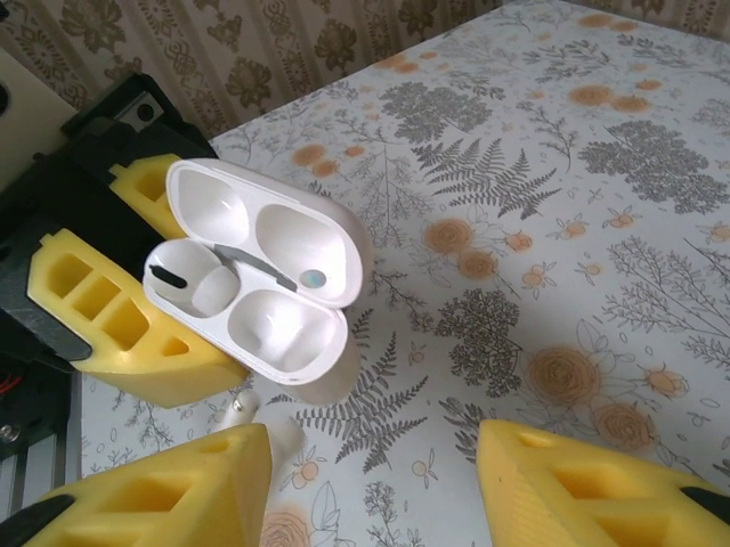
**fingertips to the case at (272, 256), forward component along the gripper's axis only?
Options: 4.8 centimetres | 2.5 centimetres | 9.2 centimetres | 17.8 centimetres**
2.5 centimetres

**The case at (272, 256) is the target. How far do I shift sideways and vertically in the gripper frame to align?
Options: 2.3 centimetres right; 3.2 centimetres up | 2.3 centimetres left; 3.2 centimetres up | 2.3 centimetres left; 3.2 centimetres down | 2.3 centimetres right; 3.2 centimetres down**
2.3 centimetres left; 3.2 centimetres up

